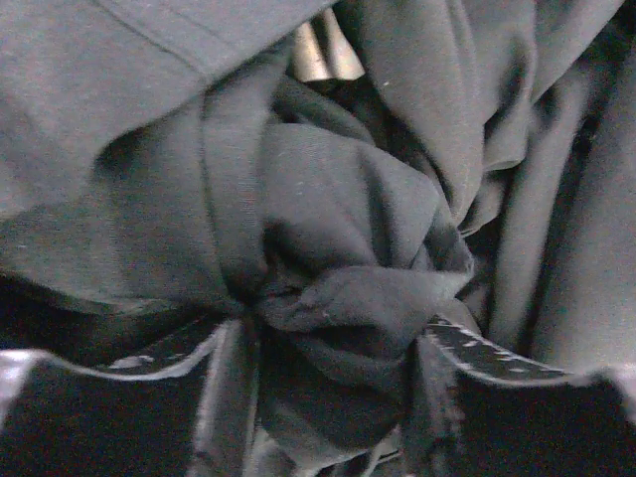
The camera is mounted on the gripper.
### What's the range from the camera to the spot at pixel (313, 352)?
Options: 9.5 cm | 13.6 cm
9.5 cm

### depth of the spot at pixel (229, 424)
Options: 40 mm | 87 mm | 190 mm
87 mm

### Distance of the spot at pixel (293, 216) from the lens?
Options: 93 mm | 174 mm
93 mm

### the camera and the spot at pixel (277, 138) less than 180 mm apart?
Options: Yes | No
Yes

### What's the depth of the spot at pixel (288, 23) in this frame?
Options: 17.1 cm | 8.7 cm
8.7 cm

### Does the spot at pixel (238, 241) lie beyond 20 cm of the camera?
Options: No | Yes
No

